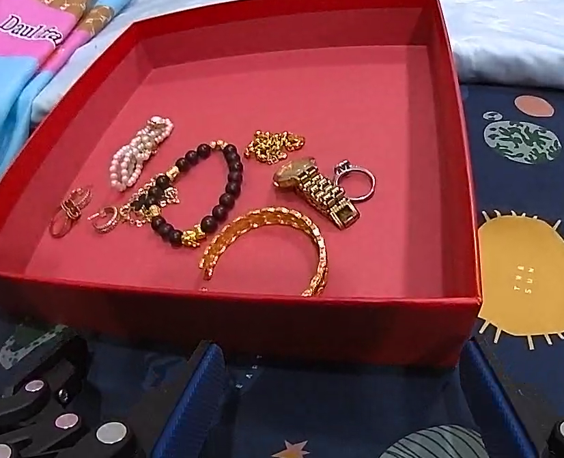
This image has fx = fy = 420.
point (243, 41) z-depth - 30.8 cm
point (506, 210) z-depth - 18.5 cm
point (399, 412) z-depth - 12.8 cm
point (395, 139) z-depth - 22.0 cm
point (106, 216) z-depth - 23.5 cm
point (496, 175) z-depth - 20.8 cm
